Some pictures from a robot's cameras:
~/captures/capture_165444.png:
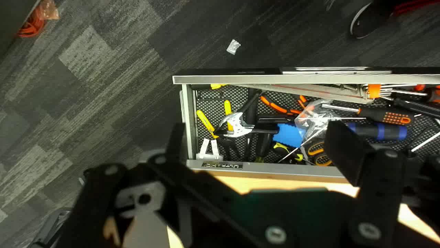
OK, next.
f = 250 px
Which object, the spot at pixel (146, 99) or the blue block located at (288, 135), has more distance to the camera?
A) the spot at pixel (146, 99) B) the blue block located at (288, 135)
A
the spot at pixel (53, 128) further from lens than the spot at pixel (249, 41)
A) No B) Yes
B
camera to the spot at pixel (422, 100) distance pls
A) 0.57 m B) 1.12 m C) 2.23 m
A
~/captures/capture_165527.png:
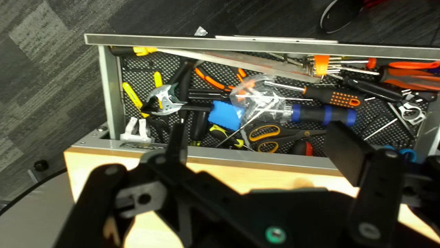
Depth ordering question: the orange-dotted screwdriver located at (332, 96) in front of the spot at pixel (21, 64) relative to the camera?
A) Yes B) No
A
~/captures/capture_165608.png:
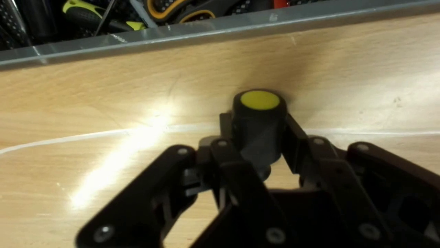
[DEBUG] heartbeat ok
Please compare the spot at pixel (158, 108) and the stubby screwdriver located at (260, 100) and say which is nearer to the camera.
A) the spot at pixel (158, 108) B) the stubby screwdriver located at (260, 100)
B
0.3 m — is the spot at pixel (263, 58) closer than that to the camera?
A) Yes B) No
A
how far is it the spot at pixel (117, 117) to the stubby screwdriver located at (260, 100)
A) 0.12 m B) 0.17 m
A
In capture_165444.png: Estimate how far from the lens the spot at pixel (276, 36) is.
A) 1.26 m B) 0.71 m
A
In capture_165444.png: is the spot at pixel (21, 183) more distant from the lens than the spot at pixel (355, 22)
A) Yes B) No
A
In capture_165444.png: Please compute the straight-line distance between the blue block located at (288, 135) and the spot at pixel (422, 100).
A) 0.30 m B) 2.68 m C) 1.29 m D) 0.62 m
A
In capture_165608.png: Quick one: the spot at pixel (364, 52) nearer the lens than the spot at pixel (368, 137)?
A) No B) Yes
B
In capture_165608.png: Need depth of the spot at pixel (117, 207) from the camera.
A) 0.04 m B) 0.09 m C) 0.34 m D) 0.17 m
B
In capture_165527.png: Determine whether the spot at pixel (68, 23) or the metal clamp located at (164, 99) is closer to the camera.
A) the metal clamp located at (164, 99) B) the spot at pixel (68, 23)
A
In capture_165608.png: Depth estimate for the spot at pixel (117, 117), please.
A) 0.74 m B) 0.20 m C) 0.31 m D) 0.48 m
B
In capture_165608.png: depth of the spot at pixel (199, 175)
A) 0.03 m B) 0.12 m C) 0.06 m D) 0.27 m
B
